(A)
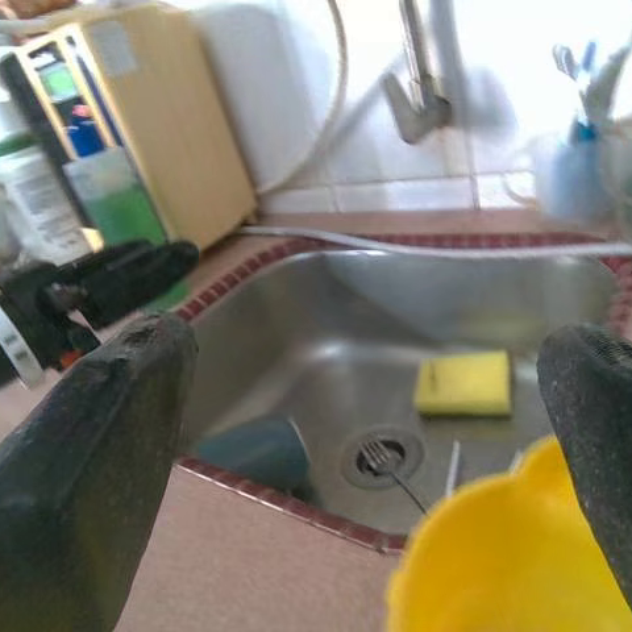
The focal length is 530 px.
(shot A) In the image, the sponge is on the right.
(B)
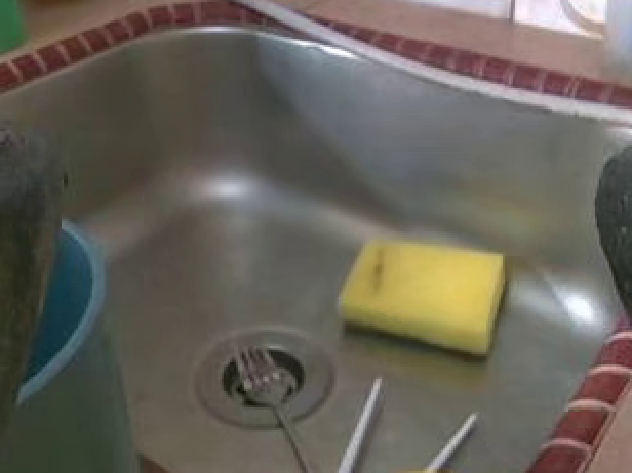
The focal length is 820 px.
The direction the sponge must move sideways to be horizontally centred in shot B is left.
